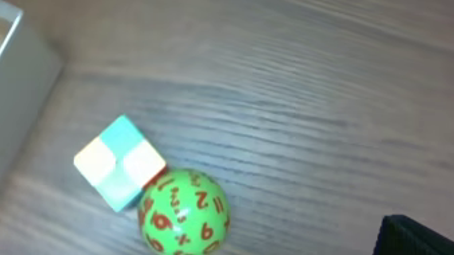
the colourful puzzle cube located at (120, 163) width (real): 51 millimetres
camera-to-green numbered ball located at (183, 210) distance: 290 millimetres
